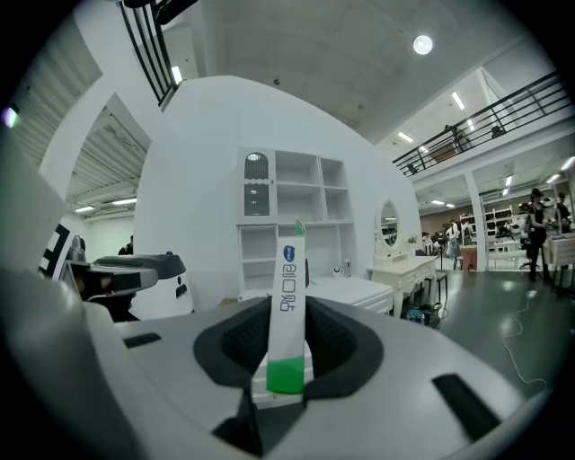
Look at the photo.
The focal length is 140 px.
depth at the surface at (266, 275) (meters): 1.17
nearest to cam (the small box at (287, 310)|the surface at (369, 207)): small box at (287, 310)
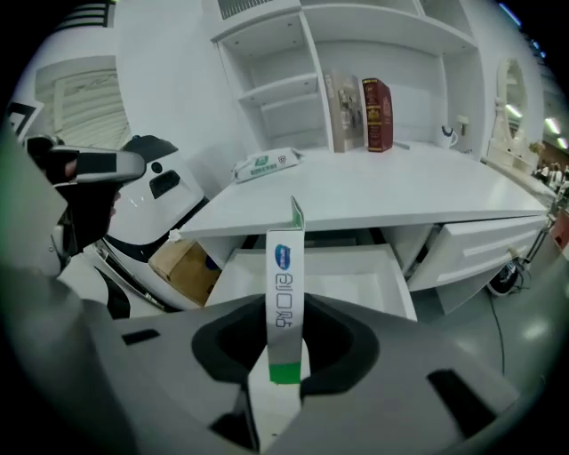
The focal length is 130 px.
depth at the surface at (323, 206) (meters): 0.16
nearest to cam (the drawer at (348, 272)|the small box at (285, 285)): small box
